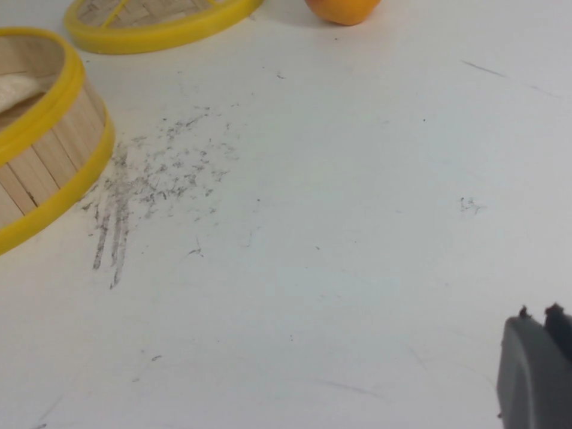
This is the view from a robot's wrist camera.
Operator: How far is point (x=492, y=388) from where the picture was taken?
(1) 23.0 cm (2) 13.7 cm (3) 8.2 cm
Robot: (1) 23.0 cm
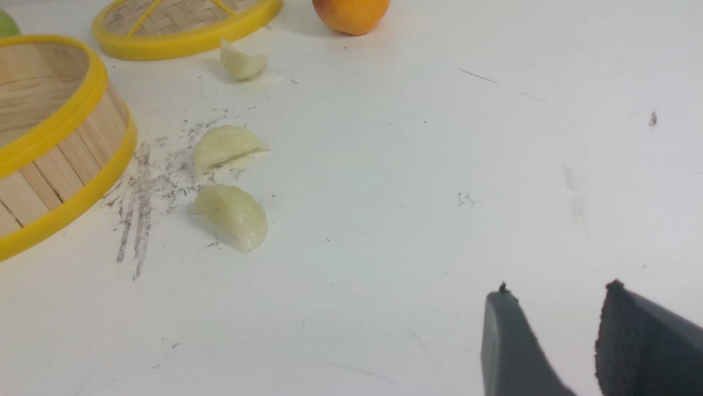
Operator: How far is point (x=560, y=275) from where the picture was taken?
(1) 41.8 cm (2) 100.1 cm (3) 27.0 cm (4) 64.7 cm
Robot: (3) 27.0 cm
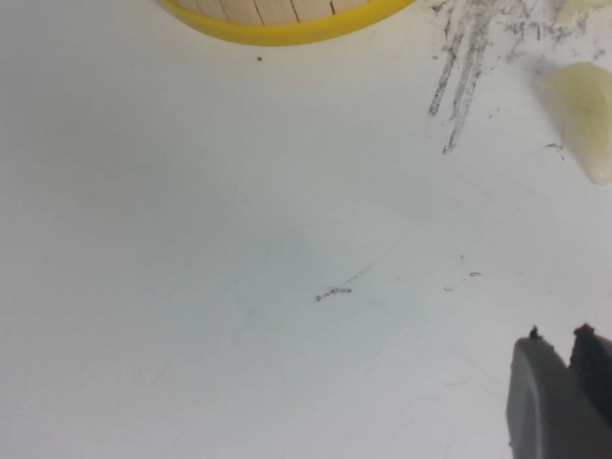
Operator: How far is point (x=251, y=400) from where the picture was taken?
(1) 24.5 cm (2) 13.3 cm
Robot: (1) 24.5 cm
